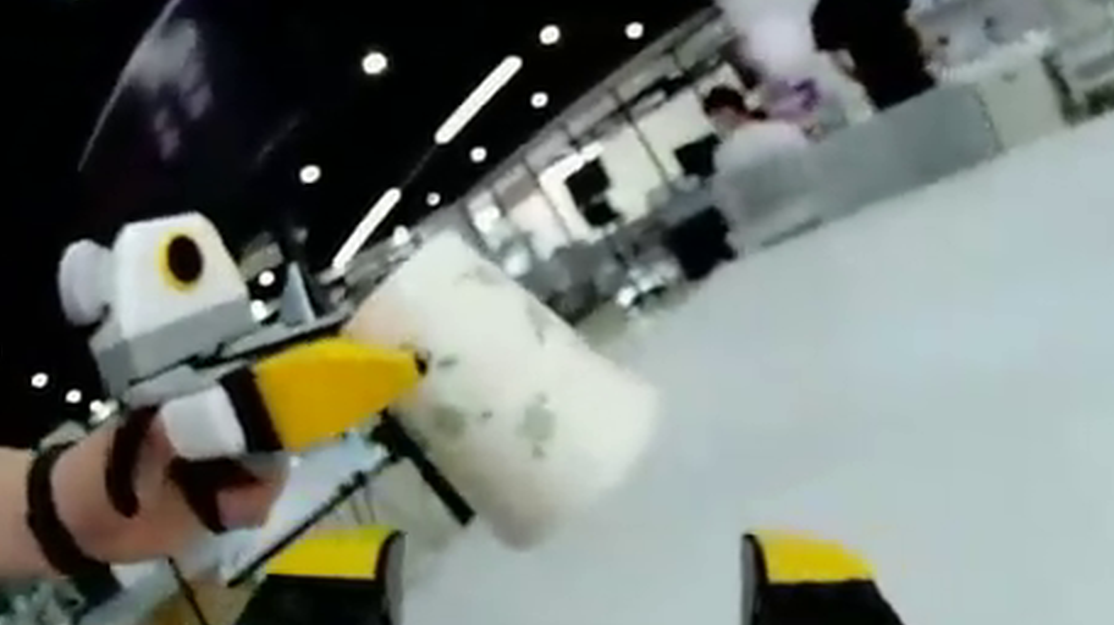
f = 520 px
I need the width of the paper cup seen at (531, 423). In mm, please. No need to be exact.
~56 millimeters
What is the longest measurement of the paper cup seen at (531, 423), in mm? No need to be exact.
~86 millimeters
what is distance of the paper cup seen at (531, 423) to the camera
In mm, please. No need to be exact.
~139 millimeters
